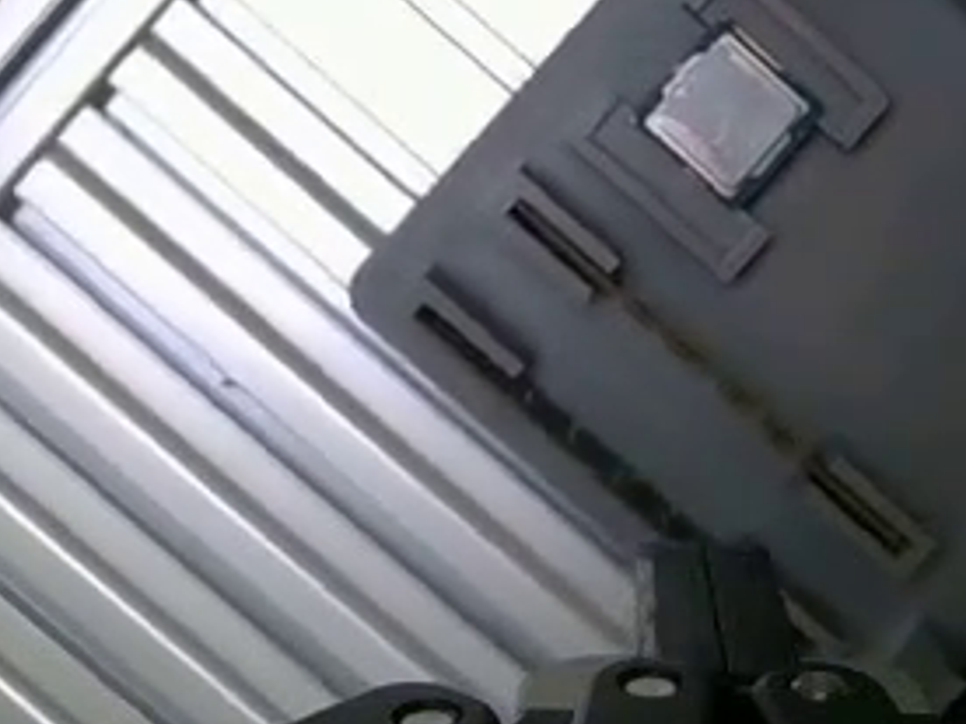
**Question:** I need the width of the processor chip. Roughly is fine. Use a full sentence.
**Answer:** In reality, the processor chip is 4 centimeters wide.

